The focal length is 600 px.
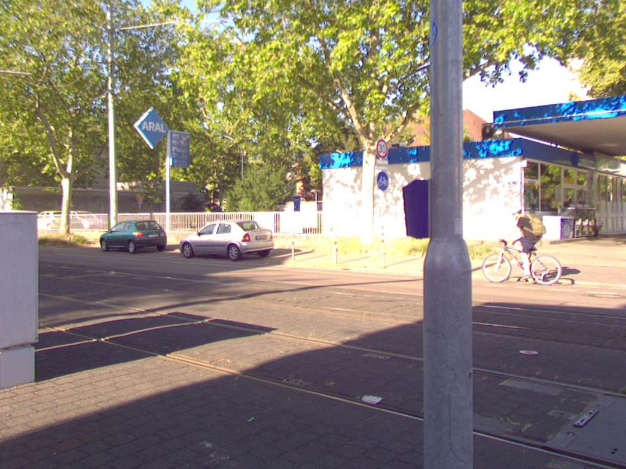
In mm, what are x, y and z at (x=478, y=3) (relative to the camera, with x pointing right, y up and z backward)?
(544, 742, -1959)

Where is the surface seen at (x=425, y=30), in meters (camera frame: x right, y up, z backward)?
(0.35, 0.62, -1.85)

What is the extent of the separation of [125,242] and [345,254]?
1014 centimetres

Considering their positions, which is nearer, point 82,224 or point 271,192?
point 271,192

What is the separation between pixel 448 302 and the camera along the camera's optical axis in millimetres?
9456

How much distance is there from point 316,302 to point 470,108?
7593 millimetres

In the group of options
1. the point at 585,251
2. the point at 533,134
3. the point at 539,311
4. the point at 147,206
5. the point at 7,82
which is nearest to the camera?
the point at 539,311

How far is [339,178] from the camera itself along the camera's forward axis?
28.4 metres

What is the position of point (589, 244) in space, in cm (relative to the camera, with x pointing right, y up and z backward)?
(1041, -36, -2303)

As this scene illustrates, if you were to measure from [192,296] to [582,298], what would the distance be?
6.69m

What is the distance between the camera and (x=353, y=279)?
14209 mm

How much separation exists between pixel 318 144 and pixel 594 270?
159 feet

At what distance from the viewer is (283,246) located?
83.1ft

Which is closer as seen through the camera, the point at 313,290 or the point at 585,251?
the point at 313,290

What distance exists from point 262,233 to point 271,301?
1185 centimetres

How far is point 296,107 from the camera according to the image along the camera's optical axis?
24.0m

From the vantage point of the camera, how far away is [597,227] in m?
27.7

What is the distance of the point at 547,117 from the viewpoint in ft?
72.6

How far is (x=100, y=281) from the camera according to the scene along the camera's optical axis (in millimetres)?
12843

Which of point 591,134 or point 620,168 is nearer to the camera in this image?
point 591,134

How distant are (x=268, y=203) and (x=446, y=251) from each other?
14320mm

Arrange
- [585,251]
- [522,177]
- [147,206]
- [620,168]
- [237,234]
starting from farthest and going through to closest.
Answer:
[147,206]
[620,168]
[522,177]
[237,234]
[585,251]

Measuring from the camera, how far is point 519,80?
68.0 feet
